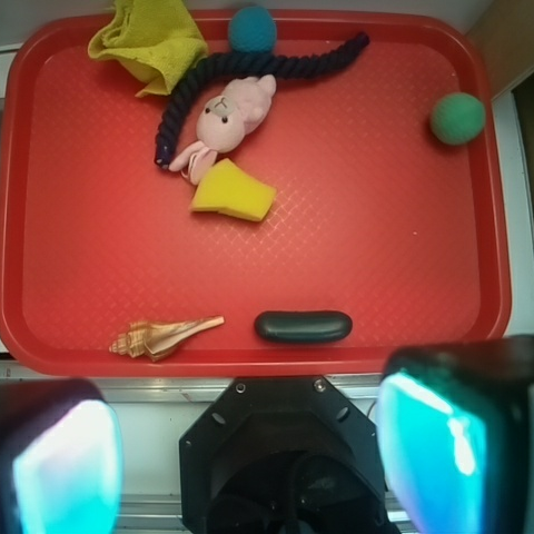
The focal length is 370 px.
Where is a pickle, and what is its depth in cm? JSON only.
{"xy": [304, 325], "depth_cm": 26.8}
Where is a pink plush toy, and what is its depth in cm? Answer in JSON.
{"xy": [227, 120], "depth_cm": 27.1}
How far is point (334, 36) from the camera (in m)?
0.307
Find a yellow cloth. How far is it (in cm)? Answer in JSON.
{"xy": [149, 39], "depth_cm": 27.5}
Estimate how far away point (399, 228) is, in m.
0.298
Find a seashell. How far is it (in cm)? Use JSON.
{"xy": [162, 337], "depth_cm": 26.9}
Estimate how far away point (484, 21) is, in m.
0.283
